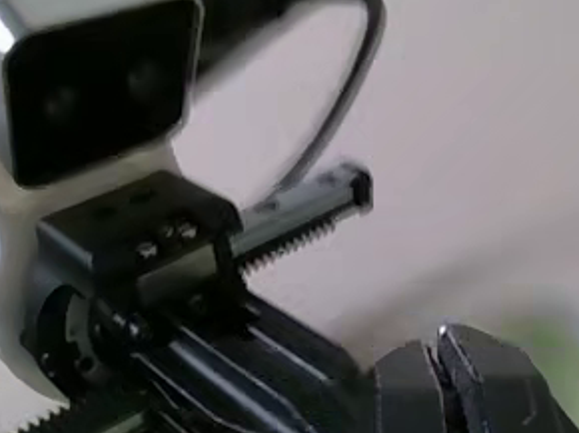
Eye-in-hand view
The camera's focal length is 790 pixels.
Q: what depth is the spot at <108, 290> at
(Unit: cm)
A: 16.5 cm.
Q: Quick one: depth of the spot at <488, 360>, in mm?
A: 81 mm.
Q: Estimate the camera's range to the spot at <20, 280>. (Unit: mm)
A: 186 mm.
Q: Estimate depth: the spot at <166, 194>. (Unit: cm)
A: 18.4 cm.
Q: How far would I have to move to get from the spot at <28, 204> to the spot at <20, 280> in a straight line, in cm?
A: 1.9 cm.
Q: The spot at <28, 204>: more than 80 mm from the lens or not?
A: Yes.
